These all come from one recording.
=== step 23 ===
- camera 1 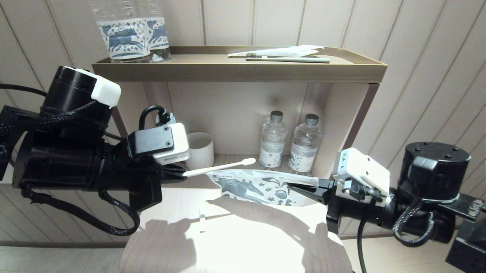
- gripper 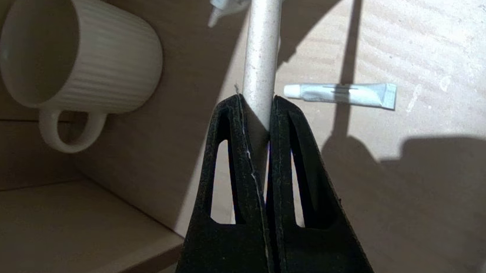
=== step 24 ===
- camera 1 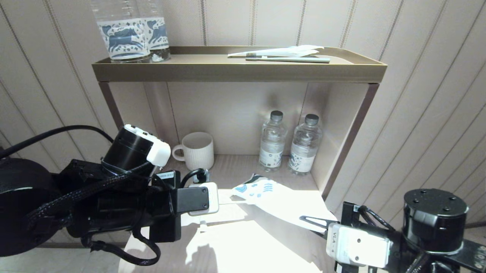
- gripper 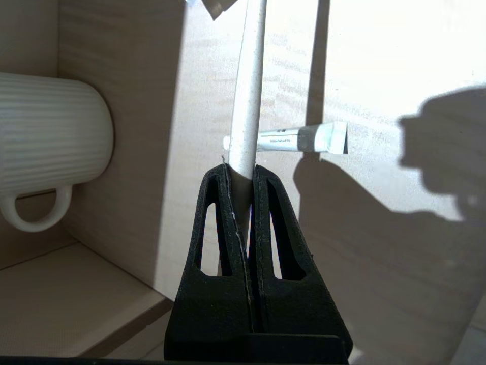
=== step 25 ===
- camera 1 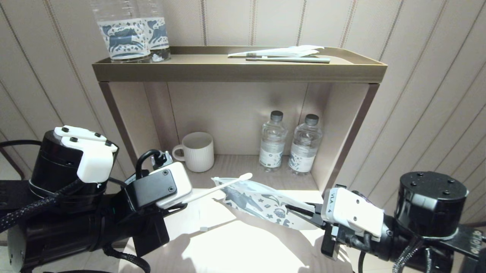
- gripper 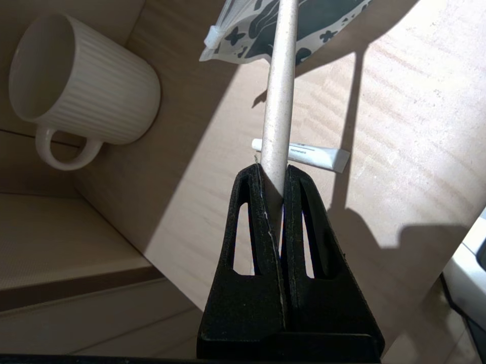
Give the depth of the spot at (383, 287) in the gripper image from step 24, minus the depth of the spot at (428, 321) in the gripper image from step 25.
-65.3 centimeters.
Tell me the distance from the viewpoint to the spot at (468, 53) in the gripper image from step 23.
23.6 centimeters.
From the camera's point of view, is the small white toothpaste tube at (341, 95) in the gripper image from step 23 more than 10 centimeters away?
Yep.
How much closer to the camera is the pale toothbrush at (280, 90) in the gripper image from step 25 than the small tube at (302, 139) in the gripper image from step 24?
7.2 centimeters.
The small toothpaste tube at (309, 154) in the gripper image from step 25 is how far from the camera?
24.3 centimeters.
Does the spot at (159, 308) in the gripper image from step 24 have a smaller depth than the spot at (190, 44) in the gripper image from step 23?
Yep.
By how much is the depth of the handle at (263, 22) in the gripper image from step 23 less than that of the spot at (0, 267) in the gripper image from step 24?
14.9 centimeters.
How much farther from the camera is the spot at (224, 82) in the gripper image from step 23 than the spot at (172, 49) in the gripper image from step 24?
7.3 centimeters.
